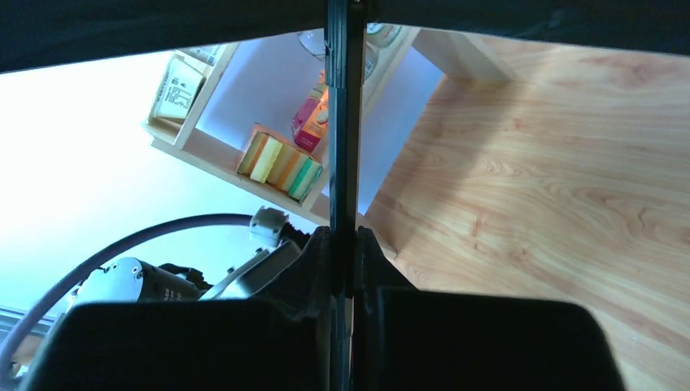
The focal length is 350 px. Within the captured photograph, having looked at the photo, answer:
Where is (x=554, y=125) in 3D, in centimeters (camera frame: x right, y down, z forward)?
(30.8, -9.8, 50.1)

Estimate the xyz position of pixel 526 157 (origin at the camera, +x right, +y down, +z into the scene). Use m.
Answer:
(0.276, -0.054, 0.519)

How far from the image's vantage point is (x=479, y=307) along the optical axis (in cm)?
3.3

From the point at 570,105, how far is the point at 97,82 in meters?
0.790

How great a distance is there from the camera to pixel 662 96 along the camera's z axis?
0.398 metres

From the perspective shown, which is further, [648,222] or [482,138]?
[482,138]

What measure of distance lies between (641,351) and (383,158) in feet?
1.968

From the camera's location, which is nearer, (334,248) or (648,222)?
(334,248)

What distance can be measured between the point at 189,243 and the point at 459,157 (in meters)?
0.587

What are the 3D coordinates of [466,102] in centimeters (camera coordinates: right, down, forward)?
(25.0, -18.2, 69.5)

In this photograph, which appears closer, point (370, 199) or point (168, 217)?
point (168, 217)

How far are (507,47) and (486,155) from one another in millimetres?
243

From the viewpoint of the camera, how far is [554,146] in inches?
19.11

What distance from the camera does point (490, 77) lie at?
0.659m

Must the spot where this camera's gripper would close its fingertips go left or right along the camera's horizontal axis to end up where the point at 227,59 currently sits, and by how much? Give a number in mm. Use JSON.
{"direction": "left", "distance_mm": 149}

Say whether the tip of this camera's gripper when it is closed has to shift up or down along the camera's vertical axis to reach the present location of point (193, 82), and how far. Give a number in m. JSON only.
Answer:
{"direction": "up", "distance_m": 0.184}

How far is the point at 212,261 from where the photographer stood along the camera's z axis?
2.571ft

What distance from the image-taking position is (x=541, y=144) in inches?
19.92

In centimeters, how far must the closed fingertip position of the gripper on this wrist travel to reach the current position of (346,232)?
3.6

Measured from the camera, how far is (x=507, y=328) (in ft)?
0.105

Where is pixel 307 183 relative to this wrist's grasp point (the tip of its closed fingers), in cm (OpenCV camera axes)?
(-4.9, -3.4, 42.9)

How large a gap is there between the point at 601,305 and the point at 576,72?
340 mm

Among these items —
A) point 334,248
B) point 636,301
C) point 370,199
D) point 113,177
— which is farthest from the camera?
point 370,199

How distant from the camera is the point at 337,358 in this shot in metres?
0.118

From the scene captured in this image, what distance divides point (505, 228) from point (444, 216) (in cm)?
12.4

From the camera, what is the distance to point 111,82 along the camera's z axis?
637mm

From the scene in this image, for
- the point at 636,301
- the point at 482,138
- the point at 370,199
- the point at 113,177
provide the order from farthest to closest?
the point at 370,199
the point at 113,177
the point at 482,138
the point at 636,301
